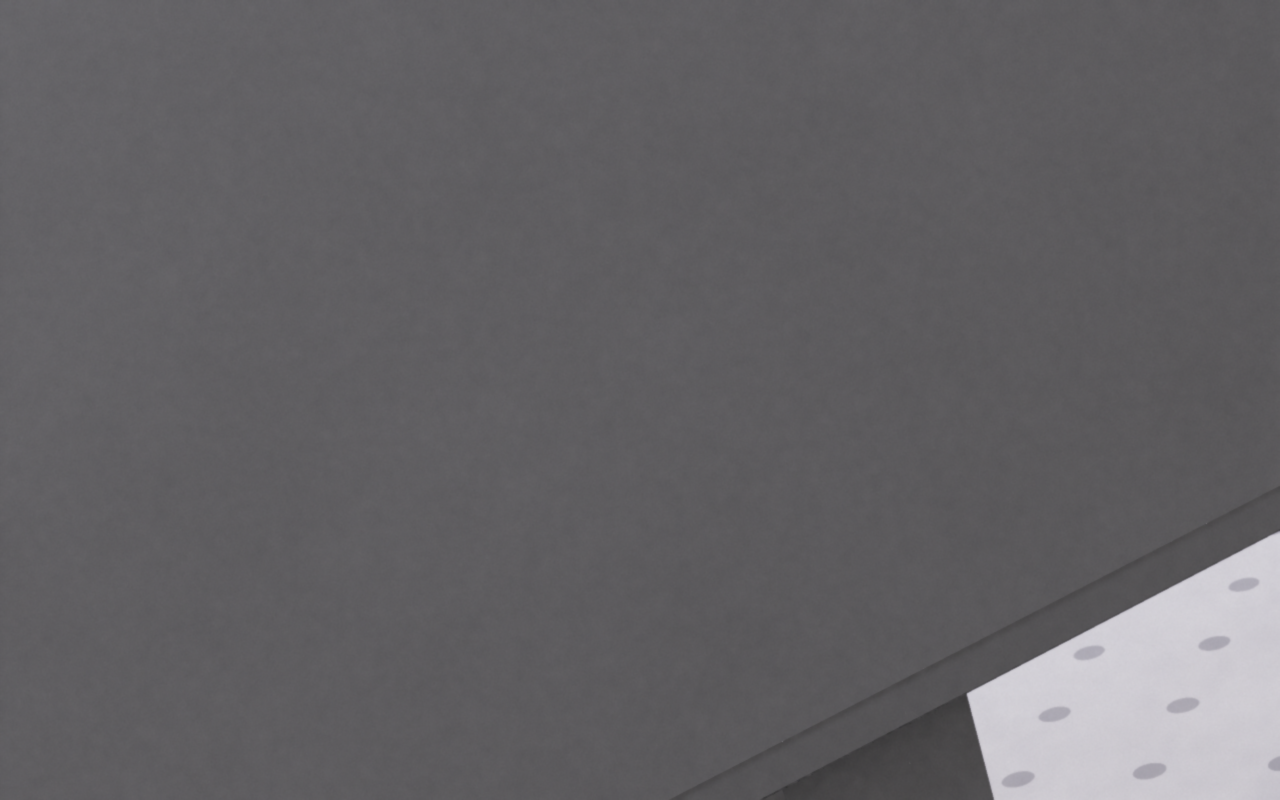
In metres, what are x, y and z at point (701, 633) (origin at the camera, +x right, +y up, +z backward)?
(0.014, -0.053, -0.910)

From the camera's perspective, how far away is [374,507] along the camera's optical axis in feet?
2.827

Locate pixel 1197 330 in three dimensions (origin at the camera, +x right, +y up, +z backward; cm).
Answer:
(13.5, 1.7, -96.8)

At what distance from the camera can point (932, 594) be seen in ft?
3.087

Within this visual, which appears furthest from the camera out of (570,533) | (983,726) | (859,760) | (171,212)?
(983,726)

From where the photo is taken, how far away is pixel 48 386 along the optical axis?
81.9 cm

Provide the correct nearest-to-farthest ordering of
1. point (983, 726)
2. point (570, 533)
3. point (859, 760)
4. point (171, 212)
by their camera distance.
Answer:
point (171, 212) → point (570, 533) → point (859, 760) → point (983, 726)

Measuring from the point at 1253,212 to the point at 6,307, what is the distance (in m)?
0.322

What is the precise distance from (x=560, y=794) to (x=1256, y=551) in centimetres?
48.3

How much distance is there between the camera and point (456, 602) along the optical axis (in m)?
0.876

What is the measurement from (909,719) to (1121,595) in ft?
0.216

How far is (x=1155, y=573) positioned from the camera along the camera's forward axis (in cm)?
97.4

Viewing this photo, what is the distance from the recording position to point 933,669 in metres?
0.945

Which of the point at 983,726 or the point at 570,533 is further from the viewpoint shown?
the point at 983,726

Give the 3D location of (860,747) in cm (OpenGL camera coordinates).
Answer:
(5.2, -8.2, -93.9)

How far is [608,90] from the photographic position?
0.874 metres

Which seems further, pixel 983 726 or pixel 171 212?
pixel 983 726

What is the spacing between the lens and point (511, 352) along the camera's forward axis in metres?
0.872

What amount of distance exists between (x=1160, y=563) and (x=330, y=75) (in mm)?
259

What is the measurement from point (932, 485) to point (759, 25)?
0.121m

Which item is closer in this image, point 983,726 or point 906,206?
point 906,206

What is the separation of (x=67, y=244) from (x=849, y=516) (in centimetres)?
20.7

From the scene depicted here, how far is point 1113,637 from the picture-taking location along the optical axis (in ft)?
4.236
